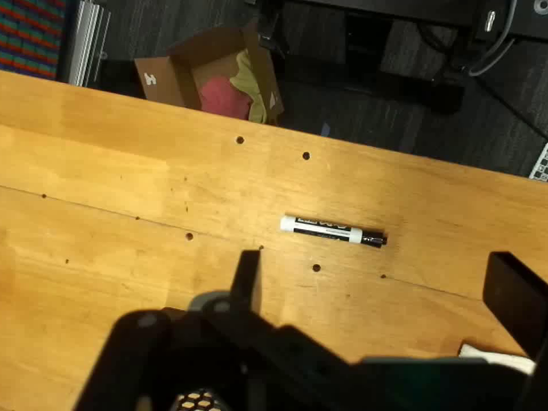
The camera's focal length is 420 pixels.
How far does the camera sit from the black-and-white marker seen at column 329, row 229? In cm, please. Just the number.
46.7
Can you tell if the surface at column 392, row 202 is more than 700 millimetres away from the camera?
No.
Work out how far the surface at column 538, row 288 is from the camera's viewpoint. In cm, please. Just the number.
12.4
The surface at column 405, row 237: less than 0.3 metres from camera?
No.
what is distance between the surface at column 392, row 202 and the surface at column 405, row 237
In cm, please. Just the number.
4.2
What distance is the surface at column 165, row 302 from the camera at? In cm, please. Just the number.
53.1
